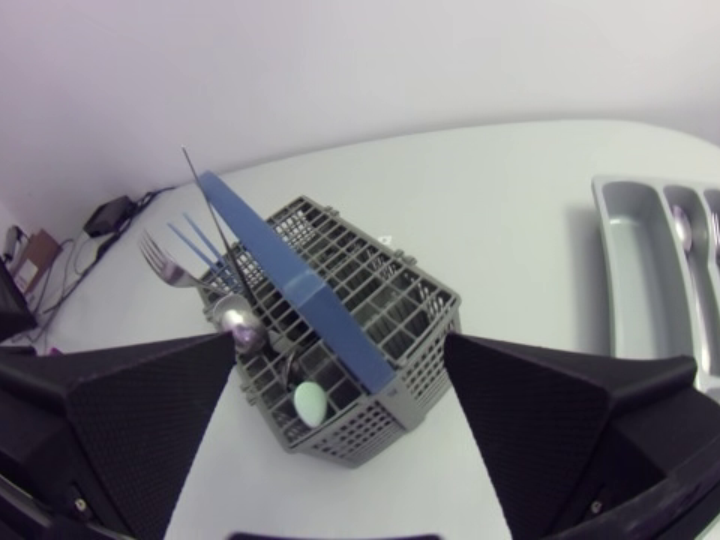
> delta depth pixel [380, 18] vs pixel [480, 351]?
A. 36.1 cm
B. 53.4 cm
A
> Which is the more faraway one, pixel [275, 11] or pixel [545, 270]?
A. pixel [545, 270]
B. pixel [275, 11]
B
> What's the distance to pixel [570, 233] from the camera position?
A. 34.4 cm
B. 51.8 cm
A
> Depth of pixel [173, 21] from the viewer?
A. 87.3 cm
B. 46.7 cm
B
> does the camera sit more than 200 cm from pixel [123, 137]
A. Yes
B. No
B
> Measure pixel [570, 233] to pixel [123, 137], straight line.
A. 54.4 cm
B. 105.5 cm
B
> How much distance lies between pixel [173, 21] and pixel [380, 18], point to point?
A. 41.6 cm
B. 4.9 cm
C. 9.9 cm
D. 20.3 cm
A
